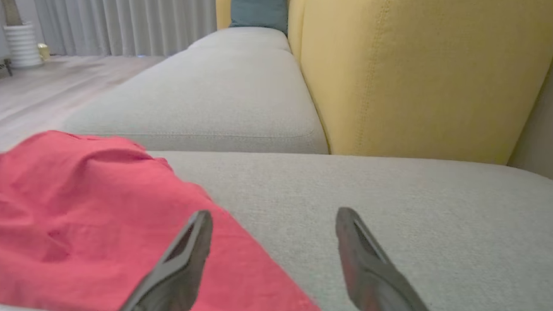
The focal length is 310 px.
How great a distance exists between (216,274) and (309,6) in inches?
51.61

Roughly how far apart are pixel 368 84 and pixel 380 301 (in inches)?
19.30

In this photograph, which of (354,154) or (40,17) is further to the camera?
(40,17)

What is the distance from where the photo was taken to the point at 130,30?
3.485 m

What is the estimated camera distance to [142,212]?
20.6 centimetres

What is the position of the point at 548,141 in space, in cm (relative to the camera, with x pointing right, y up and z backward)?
(43.6, 2.3, -50.0)

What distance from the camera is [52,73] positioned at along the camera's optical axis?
2.704m

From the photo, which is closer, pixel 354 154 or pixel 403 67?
pixel 403 67

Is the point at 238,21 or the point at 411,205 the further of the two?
the point at 238,21

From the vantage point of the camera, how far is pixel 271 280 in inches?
7.00

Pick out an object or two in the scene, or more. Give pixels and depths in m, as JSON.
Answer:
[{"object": "yellow backrest", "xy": [420, 49], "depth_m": 0.479}]

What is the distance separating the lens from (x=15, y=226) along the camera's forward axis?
0.624 feet

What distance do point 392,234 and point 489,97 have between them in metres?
0.376

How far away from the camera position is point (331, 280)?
8.35 inches

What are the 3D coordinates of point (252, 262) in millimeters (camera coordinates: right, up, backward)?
(-15, -65, -183)

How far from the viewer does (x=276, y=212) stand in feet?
0.925

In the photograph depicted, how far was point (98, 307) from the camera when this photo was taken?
16.1 centimetres

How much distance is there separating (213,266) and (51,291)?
9.1 centimetres
